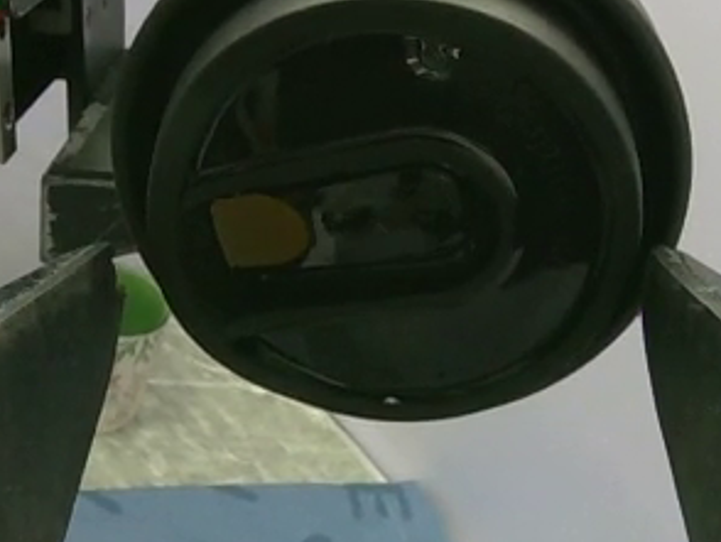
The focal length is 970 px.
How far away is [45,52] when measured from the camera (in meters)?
0.239

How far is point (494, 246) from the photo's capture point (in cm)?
13.7

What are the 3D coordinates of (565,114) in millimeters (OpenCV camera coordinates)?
(27, -21, 126)

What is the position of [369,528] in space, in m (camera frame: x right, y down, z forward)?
(0.008, 0.222, 0.875)

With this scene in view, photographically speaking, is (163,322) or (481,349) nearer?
(481,349)

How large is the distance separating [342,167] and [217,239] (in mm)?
23

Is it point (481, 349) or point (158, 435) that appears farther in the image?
point (158, 435)

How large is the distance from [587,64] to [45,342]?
7.9 cm

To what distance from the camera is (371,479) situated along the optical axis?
93.9cm

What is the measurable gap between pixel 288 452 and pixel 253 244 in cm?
80.4

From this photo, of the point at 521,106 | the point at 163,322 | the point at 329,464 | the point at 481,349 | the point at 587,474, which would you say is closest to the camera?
the point at 521,106

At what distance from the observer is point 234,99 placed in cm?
12.9

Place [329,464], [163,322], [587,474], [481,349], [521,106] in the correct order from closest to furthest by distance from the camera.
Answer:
[521,106] < [481,349] < [587,474] < [163,322] < [329,464]

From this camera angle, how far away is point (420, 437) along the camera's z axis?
92.0 cm

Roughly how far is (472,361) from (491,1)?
0.056 m

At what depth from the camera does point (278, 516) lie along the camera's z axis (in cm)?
85.1

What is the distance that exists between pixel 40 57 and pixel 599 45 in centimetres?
15.7

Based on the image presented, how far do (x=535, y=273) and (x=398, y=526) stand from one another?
0.777 metres

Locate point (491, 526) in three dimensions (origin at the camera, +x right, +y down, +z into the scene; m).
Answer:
(0.115, 0.219, 0.863)

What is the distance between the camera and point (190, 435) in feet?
2.951

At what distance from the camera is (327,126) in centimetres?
13.2

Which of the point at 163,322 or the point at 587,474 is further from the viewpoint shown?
the point at 163,322

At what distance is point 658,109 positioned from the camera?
0.134 metres
